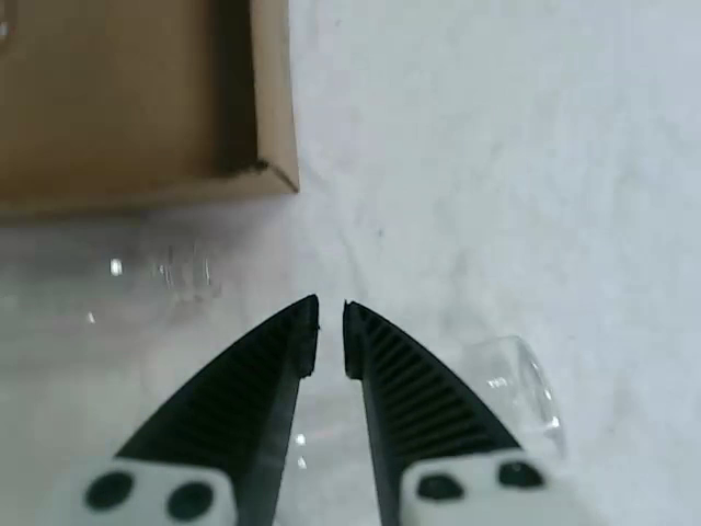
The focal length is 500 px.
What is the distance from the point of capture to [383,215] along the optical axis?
7.47 inches

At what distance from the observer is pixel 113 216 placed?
0.647ft

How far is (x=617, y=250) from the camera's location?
0.607ft

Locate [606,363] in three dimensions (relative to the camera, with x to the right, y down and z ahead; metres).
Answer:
(0.097, 0.040, 0.185)

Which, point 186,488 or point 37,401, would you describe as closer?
point 186,488

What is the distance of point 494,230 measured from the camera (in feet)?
0.614

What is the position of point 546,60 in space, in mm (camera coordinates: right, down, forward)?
(76, -73, 188)

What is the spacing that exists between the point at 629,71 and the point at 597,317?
0.093m

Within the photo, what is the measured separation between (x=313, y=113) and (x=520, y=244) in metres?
0.093

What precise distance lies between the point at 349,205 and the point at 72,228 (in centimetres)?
11.1

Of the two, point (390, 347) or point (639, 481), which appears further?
point (639, 481)

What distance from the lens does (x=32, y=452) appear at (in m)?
0.197

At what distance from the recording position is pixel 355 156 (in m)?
0.191

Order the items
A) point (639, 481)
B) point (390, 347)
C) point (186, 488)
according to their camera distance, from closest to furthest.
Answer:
1. point (186, 488)
2. point (390, 347)
3. point (639, 481)

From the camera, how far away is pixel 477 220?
188 millimetres

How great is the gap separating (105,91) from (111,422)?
0.129 metres

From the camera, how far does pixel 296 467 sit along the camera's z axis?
0.190 metres
